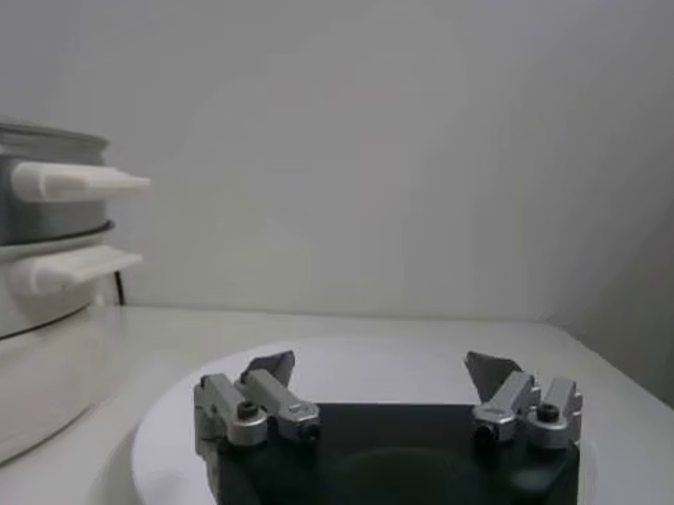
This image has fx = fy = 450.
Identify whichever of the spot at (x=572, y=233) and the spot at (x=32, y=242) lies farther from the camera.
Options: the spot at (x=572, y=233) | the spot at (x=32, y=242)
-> the spot at (x=572, y=233)
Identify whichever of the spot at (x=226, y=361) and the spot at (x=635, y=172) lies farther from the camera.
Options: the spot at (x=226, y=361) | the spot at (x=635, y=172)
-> the spot at (x=635, y=172)
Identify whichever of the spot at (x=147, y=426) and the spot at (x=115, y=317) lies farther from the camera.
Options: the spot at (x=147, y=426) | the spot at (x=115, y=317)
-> the spot at (x=115, y=317)
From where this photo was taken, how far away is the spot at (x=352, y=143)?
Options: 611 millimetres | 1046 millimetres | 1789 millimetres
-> 611 millimetres
